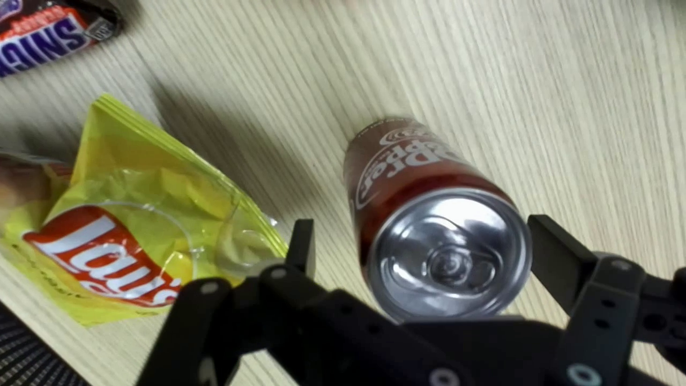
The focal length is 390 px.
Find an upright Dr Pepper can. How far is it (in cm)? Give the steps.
Position in the image: (437, 214)
Edge pixels: (356, 232), (513, 203)
Span in the image = sqrt((513 - 356)**2 + (232 - 203)**2) = 160 px
Actual span ~ 5.2 cm
Depth = focal length * actual span / span in the image = 390 * 5.2 / 160 = 12.7 cm
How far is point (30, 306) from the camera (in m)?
0.24
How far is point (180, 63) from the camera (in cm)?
19.5
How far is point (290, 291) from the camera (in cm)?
10.2
